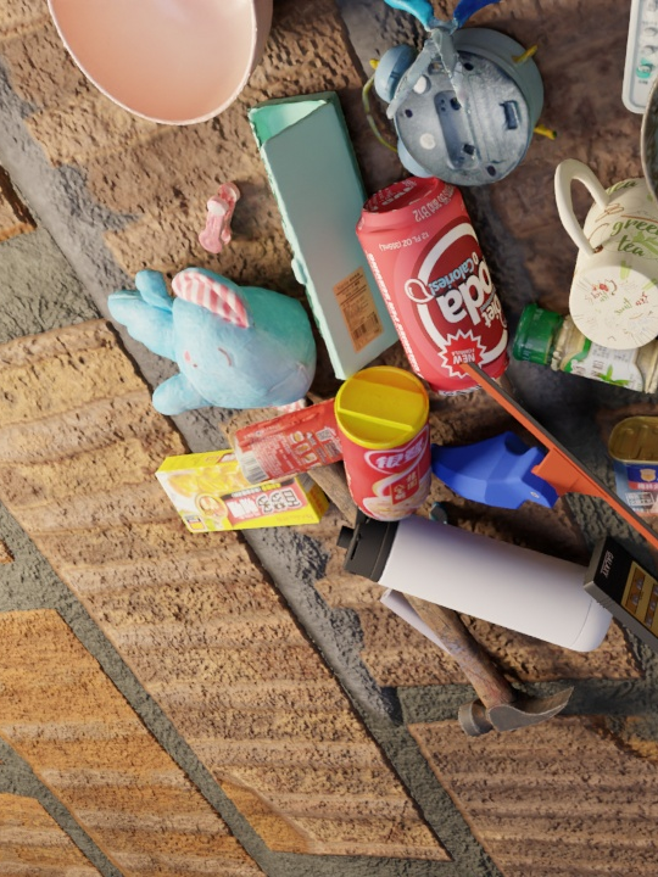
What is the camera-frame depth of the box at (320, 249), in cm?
78.2
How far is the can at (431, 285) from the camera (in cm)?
77.7
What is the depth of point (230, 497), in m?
1.008
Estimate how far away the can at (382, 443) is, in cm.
83.8
